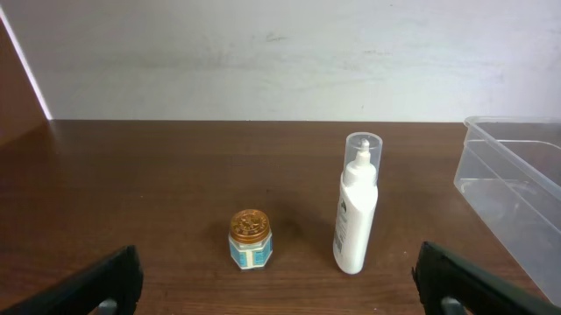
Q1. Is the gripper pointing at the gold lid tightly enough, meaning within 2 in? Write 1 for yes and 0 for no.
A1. 0

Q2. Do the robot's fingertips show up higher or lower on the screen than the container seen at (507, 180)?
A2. In the photo, the robot's fingertips appear lower than the container seen at (507, 180).

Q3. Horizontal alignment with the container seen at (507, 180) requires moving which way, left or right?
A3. Should be right.

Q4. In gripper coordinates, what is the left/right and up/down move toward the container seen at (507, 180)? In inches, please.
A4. It's 9.8 in to the right and 3.4 in down.

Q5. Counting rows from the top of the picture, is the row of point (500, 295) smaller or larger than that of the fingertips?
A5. The row number is larger for point (500, 295).

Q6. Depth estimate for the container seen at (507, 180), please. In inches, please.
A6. That's 12.3 in.

